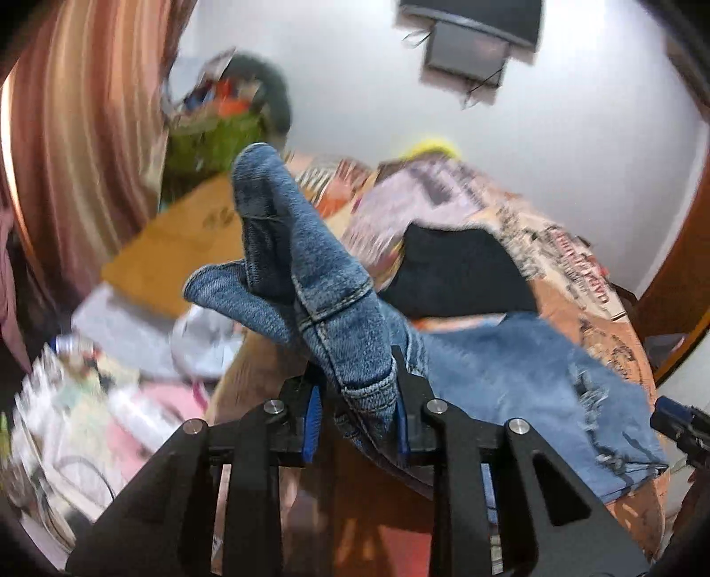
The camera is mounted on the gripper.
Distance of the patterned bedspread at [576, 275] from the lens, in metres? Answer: Around 0.480 metres.
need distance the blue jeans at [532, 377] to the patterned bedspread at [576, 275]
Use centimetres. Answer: Around 44.0 centimetres.
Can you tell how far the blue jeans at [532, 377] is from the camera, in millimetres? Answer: Around 219 millimetres.
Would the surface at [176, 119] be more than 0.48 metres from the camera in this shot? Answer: Yes.
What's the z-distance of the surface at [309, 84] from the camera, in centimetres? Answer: Around 119.6 centimetres.
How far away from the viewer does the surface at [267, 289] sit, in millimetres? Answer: Around 107 millimetres.
